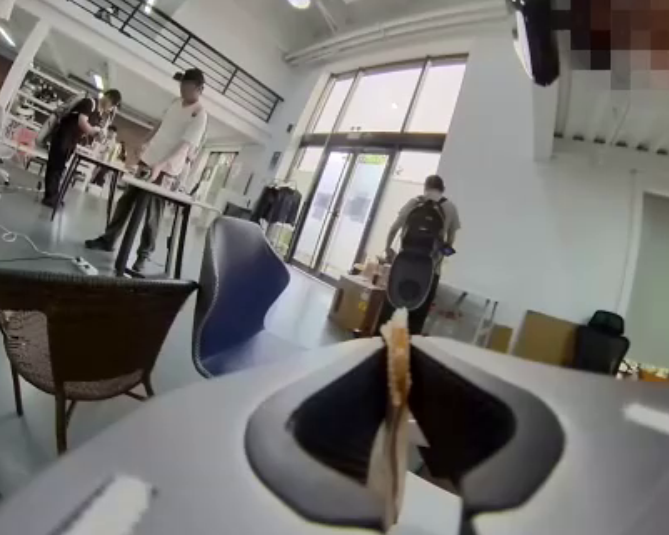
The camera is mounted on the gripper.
[INFO] the point at (472, 280) or the point at (209, 25) farther away: The point at (209, 25).
[INFO] distance from the point at (209, 25) to the point at (292, 219): 4.55m.
[INFO] deeper object, the point at (292, 219) vs the point at (616, 229): The point at (292, 219).
[INFO] farther from viewpoint the point at (324, 147) vs the point at (544, 264): The point at (324, 147).
[INFO] 3D dist the point at (472, 280) to the point at (324, 147): 3.68m.
[INFO] lens-to-point at (316, 302) distance: 3.21m.
